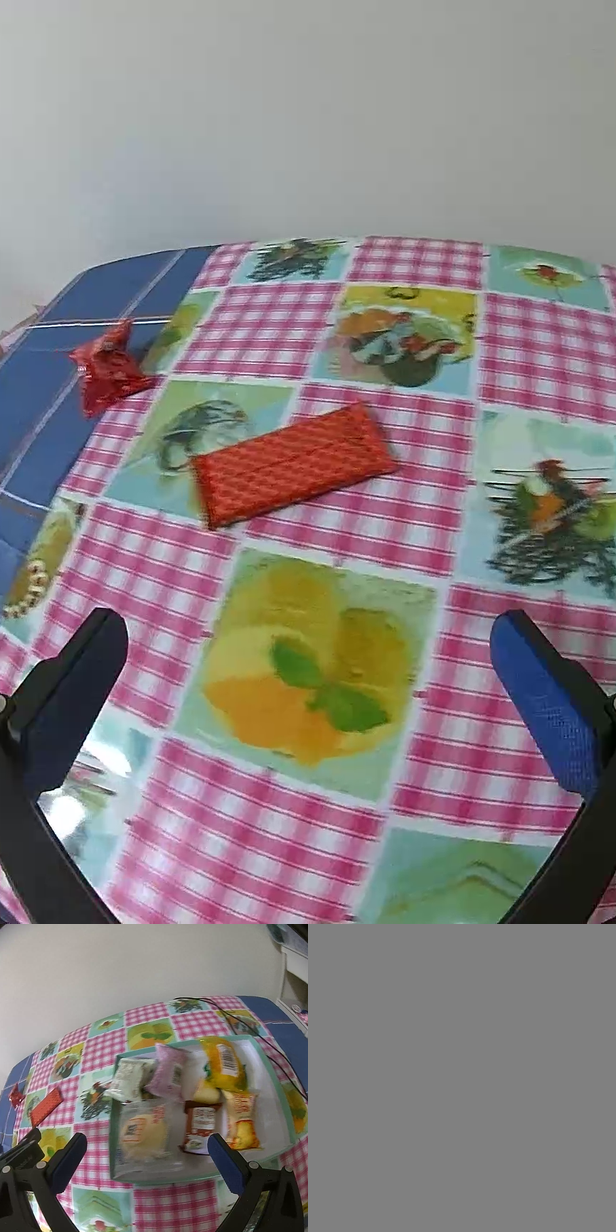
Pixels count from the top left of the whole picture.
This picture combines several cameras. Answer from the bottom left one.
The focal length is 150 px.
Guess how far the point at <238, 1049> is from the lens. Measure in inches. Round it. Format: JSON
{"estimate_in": 11}

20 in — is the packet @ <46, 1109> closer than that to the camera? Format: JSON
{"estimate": true}

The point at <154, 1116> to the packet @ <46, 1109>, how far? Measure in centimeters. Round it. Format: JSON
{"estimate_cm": 29}

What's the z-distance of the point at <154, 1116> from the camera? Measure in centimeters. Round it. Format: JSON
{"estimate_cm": 15}

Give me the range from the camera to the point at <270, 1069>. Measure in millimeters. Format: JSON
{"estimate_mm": 207}

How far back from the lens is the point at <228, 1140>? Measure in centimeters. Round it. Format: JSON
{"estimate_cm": 17}

